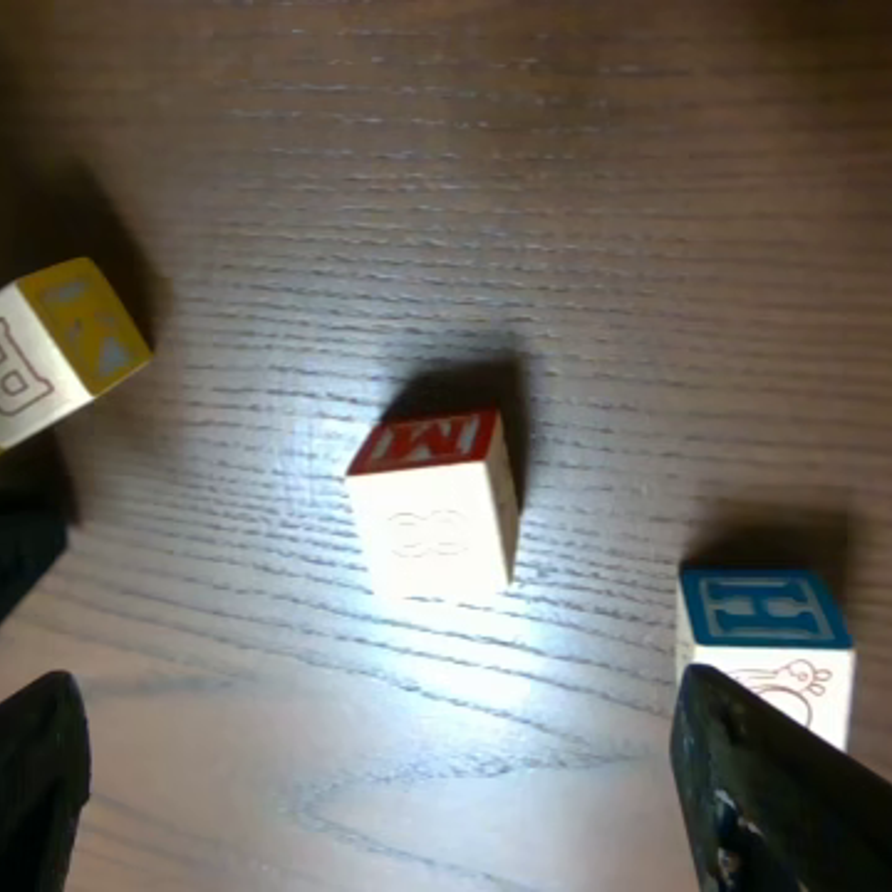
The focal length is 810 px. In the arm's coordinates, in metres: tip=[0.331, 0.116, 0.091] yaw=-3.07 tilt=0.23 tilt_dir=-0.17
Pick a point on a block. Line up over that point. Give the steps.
Block: at (429, 484)
Spot straight below the gripper: (447, 485)
Gap right in the picture ≈ -0.004 m
Gap up in the picture ≈ -0.001 m
Picture right, in the arm's axes = (cos(yaw), sin(yaw)) = (cos(-3.07), sin(-3.07)) = (-0.997, -0.072)
Picture up, in the arm's axes = (-sin(yaw), cos(yaw)) = (0.072, -0.997)
Move = gap right · picture right + gap up · picture up = -0.004 · (-0.997, -0.072) + (-0.001) · (0.072, -0.997) = (0.004, 0.001) m
Target = tip + move = (0.331, 0.116) + (0.004, 0.001) = (0.335, 0.117) m
Length of the move = √(0.004² + 0.001²) = 0.004 m
Already lined up (within 0.02 m)? 0.004 < 0.02, so yes
